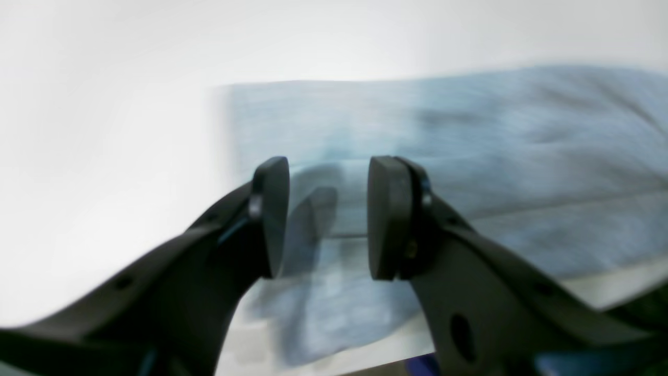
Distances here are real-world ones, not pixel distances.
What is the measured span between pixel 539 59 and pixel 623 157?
93 millimetres

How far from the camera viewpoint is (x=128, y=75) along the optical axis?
15.8 centimetres

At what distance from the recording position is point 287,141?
0.176 metres

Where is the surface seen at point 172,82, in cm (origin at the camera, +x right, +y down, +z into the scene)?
(-9.7, -6.3, 16.4)

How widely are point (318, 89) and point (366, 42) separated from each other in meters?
0.046

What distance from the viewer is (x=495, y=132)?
0.192 meters

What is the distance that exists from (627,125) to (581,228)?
0.083 meters

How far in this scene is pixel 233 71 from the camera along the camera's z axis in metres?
0.172

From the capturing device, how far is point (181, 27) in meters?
0.164

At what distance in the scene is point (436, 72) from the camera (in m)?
0.189

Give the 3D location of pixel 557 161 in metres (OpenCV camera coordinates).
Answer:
(0.150, -0.020, 0.195)

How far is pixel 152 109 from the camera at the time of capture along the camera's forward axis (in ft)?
0.528

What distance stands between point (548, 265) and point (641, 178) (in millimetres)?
96

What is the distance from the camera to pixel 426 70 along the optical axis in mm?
189
